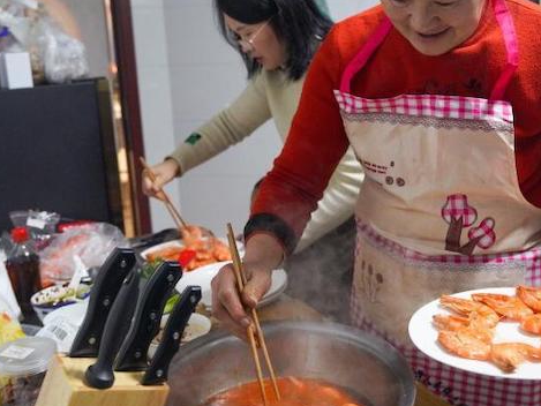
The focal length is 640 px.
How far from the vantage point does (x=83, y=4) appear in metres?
3.33

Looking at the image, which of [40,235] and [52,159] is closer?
[40,235]

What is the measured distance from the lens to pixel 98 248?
1474mm

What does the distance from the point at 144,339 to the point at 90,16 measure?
3058 millimetres

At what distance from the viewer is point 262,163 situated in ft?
11.4

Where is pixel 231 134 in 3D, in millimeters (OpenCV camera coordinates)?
(-130, -233, 2155)

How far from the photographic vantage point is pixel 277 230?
3.84 ft

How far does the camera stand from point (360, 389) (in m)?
0.92

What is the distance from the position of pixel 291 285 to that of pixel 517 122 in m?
0.72

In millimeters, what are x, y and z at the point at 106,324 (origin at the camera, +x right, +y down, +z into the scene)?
(-155, 115, 629)

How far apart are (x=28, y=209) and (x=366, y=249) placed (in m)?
1.31

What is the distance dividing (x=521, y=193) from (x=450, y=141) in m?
0.17

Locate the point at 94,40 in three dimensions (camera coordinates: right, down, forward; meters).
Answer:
(-0.93, -0.86, 3.40)

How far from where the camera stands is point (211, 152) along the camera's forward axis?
7.12ft

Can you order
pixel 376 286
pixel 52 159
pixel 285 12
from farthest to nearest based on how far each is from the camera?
pixel 52 159, pixel 285 12, pixel 376 286

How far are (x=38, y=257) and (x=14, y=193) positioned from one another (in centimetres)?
87

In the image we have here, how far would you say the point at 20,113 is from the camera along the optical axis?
2.14 metres

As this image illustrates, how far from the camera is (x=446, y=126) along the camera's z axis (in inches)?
43.6

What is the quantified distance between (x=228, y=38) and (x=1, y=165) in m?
0.91

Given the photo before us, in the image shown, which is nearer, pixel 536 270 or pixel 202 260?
pixel 536 270

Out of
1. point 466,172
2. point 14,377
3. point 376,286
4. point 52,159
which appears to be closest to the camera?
point 14,377

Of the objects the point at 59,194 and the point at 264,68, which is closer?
the point at 264,68

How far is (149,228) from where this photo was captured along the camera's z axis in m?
3.61
